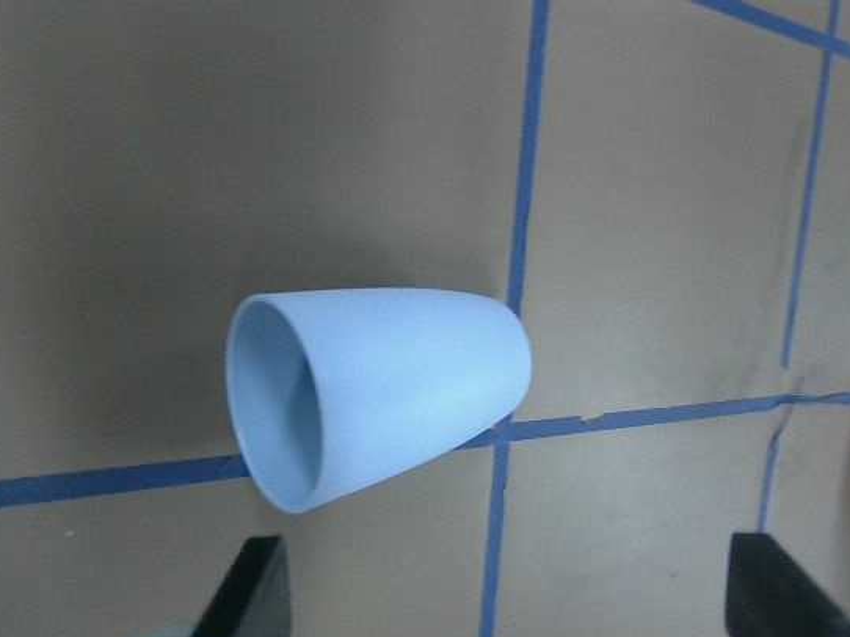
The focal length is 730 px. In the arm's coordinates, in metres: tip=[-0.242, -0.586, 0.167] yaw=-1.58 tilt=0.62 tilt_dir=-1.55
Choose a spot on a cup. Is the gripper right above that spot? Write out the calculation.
Cup: pixel (355, 385)
Where the gripper would land: (334, 456)
Offset right in the picture ~ 0.009 m
Offset up in the picture ~ 0.021 m
Picture right, in the arm's axes = (cos(yaw), sin(yaw)) = (cos(-1.58), sin(-1.58)) = (-0.009, -1.000)
Picture up, in the arm's axes = (-sin(yaw), cos(yaw)) = (1.000, -0.009)
Move = offset right * picture right + offset up * picture up = 0.009 * (-0.009, -1.000) + 0.021 * (1.000, -0.009) = (0.021, -0.009) m
Target = tip + move = (-0.242, -0.586) + (0.021, -0.009) = (-0.221, -0.595) m
Length of the move = sqrt(0.021**2 + (-0.009)**2) = 0.023 m
Lined up (within 0.02 m)? 0.023 >= 0.02, so no
